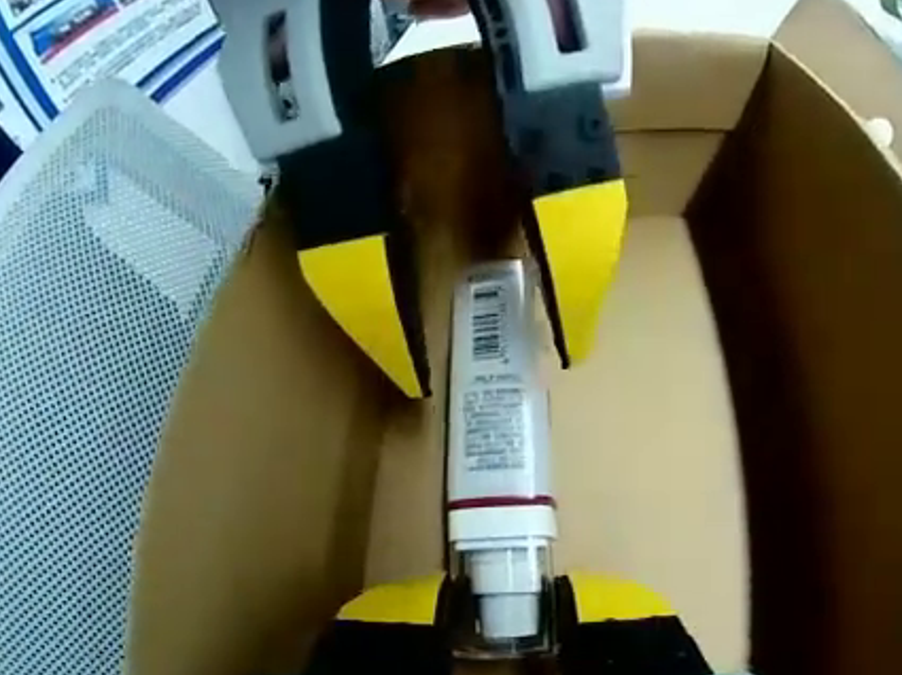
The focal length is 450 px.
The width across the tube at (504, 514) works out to 1.1 in.
